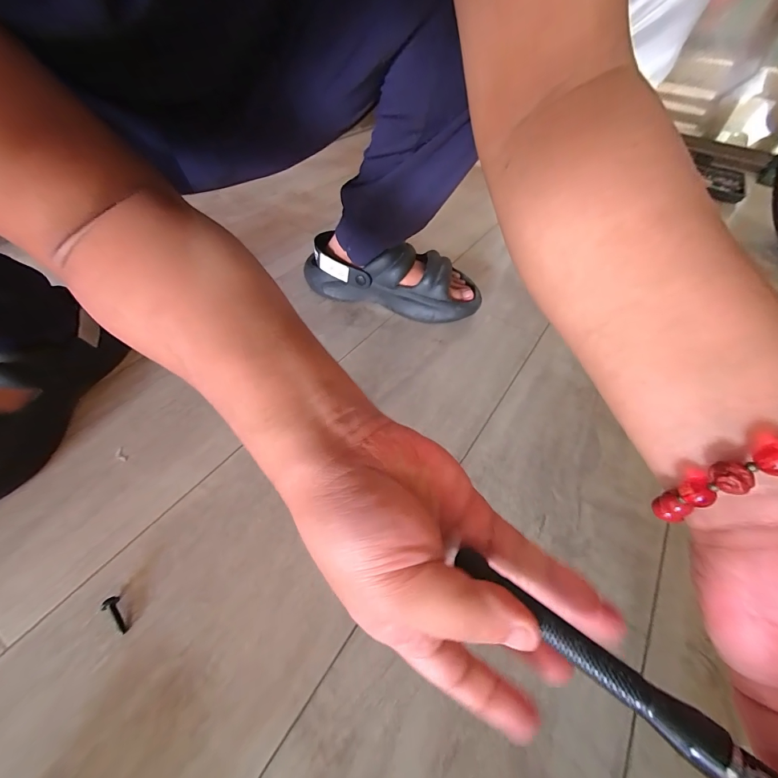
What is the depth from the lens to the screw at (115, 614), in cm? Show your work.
Edge pixels: (111, 596), (122, 634)
Physical size across the view ≈ 3.1 cm
Apparent size = √((122 − 111)² + (634 − 596)²) = 40 px
Focal length ≈ 350 px
Depth = focal length × physical size ÷ apparent size = 350 × 3.1 ÷ 40 = 27.1 cm
